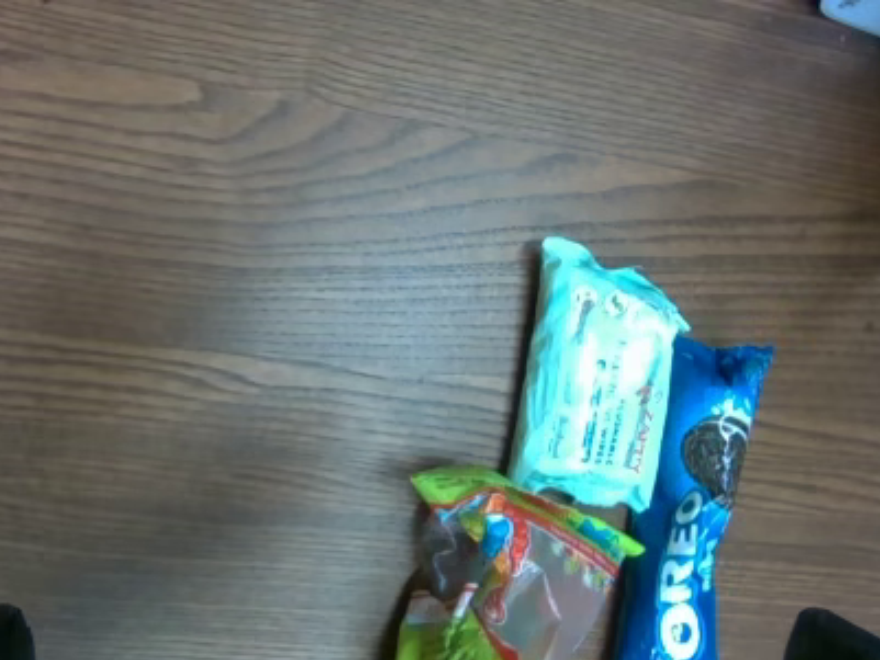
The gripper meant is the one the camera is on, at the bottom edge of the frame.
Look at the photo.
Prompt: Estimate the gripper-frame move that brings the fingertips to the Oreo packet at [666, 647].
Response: 13.3 centimetres right; 19.5 centimetres down; 19.1 centimetres forward

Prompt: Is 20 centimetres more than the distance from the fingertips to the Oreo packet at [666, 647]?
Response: no

